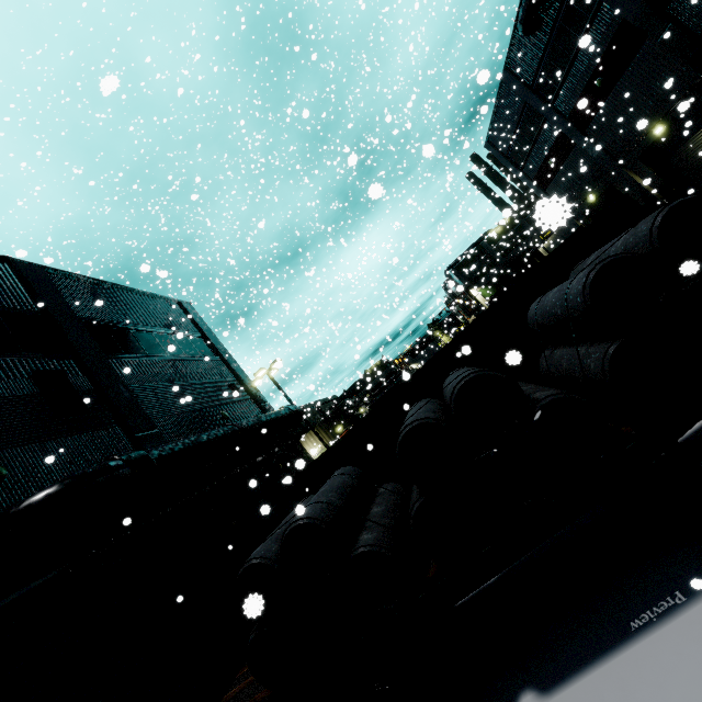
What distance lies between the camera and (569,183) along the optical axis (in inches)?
1077

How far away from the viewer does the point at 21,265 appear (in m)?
11.9

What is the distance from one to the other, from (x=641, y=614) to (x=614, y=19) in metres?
24.4

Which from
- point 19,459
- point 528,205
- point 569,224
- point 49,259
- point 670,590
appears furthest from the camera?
point 528,205

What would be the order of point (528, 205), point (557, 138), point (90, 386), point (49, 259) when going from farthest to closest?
point (528, 205) > point (557, 138) > point (90, 386) > point (49, 259)

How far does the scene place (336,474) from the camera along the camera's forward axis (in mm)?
6367

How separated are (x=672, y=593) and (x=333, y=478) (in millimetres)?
4452

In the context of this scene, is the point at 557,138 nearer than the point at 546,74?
No

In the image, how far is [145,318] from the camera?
15953 mm

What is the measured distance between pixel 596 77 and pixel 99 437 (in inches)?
1130

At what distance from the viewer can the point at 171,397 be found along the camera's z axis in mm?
13422

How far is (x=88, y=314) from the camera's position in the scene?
13109 mm

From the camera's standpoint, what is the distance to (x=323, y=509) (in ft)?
15.8

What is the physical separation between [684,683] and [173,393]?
14.6 meters

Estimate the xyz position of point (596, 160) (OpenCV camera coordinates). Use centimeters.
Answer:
(1652, -1283, 2366)

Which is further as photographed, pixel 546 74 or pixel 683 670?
pixel 546 74

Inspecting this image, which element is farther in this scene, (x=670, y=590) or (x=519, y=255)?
(x=519, y=255)

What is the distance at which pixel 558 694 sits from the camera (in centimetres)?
375

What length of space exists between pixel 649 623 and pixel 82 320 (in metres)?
16.1

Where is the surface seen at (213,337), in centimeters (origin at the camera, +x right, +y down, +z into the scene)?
(-769, -77, 1961)

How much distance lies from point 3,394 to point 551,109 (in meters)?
31.3

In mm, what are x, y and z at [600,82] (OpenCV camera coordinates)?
(13708, -14732, 19281)

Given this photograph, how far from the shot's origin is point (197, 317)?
19.9 meters
